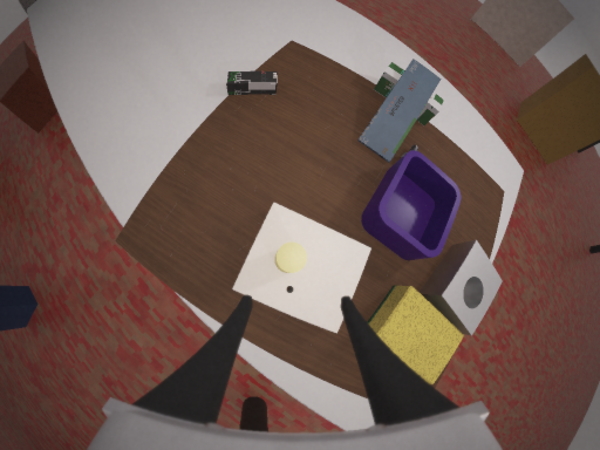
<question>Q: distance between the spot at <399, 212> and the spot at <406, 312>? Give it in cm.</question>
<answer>12 centimeters</answer>
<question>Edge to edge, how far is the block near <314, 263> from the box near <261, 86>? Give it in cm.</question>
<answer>15 centimeters</answer>
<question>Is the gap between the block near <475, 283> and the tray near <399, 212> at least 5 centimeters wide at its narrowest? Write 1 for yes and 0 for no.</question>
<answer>0</answer>
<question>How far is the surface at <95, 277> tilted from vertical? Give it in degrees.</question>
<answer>90°</answer>
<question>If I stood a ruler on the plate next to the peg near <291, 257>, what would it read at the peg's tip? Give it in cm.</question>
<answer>3 centimeters</answer>
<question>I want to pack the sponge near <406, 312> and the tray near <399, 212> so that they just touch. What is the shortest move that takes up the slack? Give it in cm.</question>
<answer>3 centimeters</answer>
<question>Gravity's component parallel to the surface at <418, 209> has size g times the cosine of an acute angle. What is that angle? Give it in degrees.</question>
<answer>90°</answer>
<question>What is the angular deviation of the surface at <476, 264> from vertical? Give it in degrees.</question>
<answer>90°</answer>
